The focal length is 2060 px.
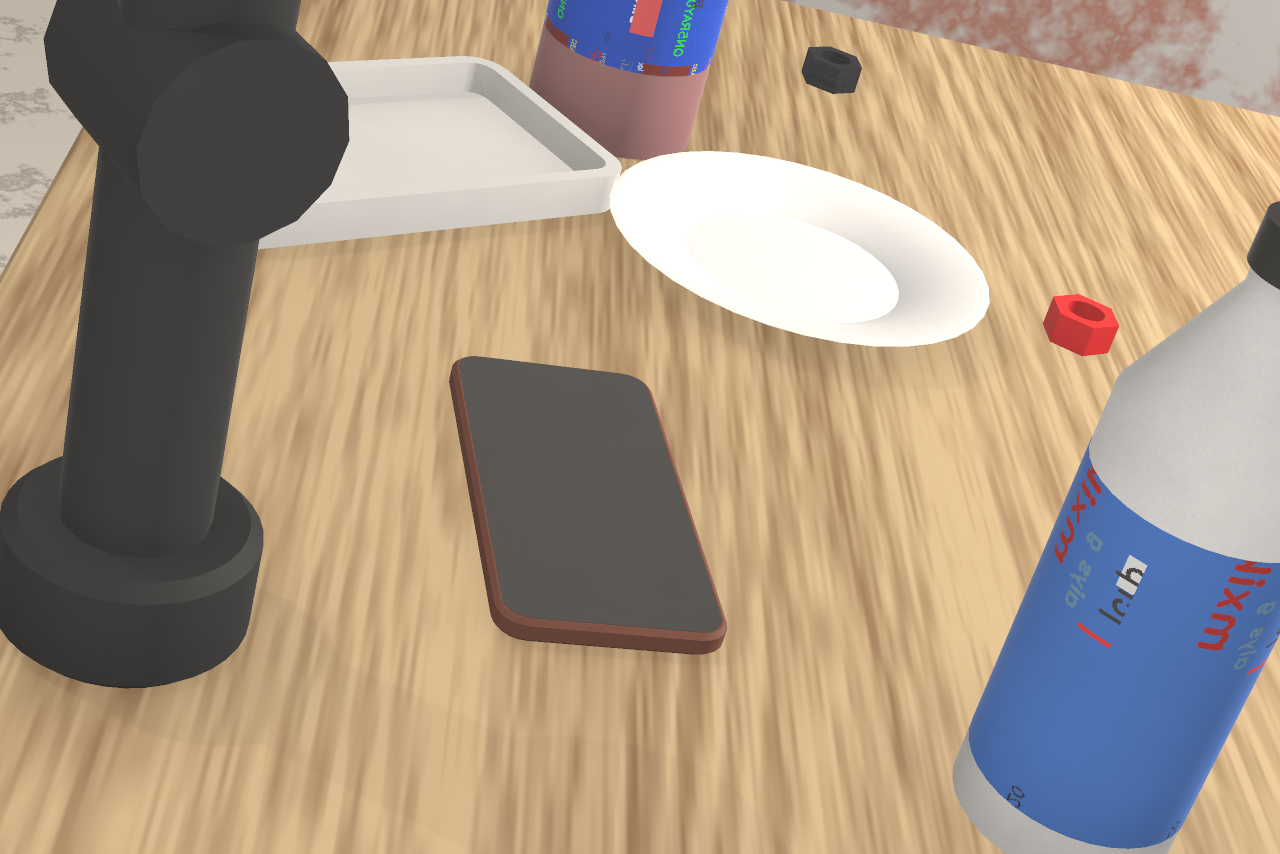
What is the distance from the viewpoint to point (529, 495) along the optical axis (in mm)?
643

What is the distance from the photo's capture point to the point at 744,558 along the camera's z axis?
0.658 m

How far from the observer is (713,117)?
0.963m

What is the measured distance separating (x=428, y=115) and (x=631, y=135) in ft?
0.289

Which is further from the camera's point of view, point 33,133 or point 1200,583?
point 33,133

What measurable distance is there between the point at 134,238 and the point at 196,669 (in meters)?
0.123

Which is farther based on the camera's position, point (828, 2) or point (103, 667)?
point (828, 2)

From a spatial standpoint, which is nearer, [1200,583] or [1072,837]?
[1200,583]

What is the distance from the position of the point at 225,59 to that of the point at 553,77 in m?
0.455

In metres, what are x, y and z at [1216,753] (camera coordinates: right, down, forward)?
(0.155, 0.088, 0.553)

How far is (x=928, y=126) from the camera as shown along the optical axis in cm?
102.1

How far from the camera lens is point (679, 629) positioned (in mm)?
603

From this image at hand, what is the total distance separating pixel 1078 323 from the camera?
838 mm

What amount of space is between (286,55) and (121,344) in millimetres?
87

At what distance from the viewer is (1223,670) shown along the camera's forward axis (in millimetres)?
526

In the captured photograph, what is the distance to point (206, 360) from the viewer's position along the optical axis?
502mm

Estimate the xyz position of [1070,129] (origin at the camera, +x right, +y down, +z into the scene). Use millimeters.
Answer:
(223, -154, 1068)
